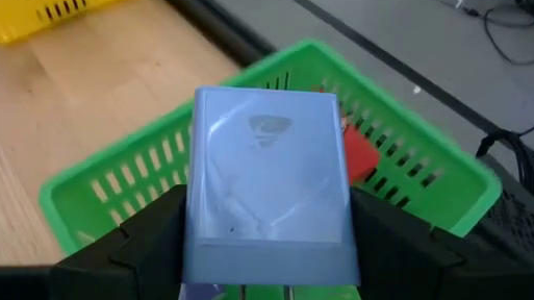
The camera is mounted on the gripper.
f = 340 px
width (the light-blue charger block at <268, 236>): 4.2 cm.
the light-blue charger block at <268, 236> camera distance: 8.0 cm.
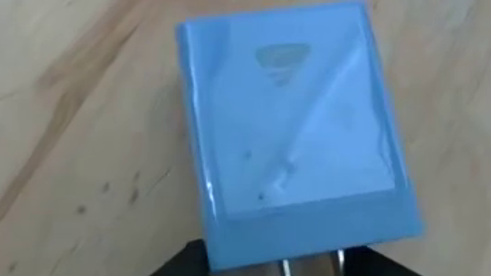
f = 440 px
the light-blue charger block at <307, 194> camera distance: 8.7 cm.
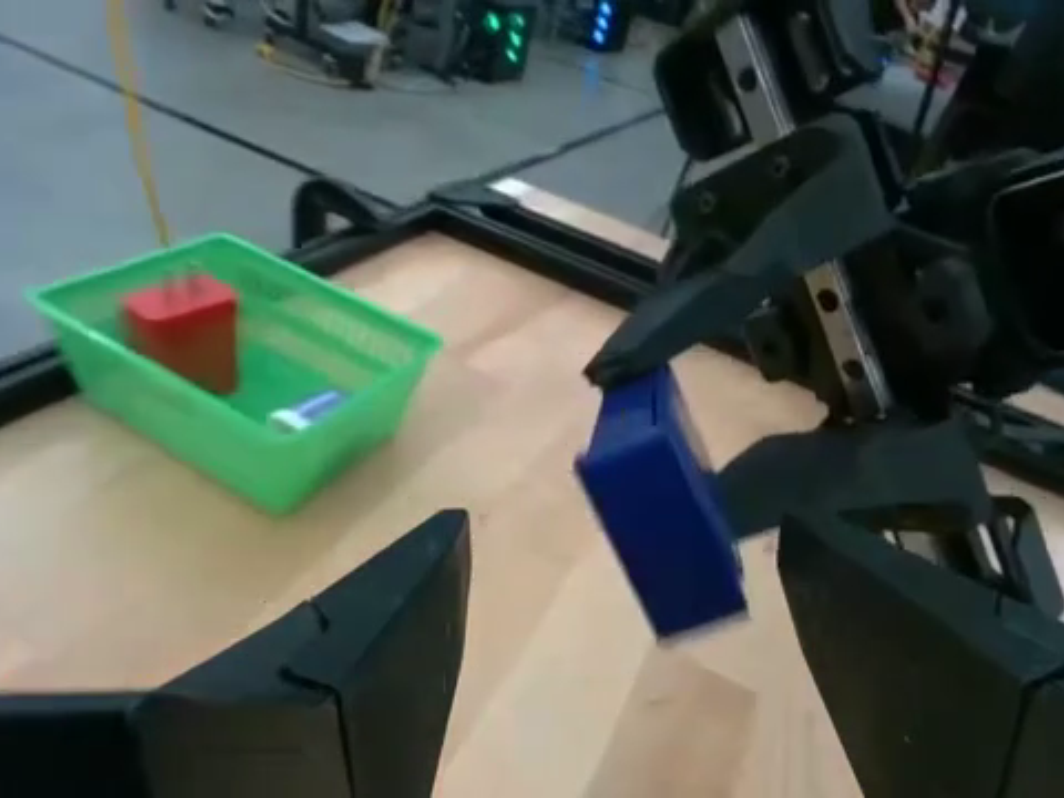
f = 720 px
the small blue block at <646, 475> camera distance: 11.2 cm.
